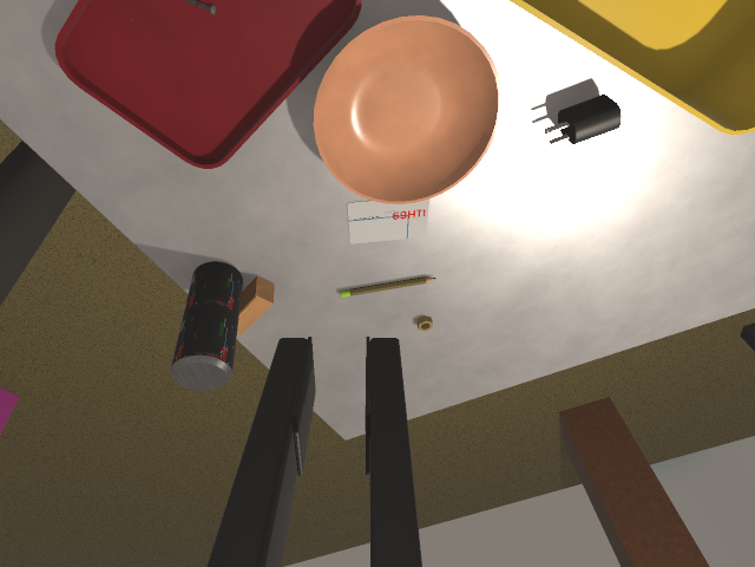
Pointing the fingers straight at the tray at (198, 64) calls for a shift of 121 mm left and 87 mm up.
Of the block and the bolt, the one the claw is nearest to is the bolt.
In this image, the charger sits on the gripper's right.
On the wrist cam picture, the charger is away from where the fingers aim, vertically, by 43 mm up.
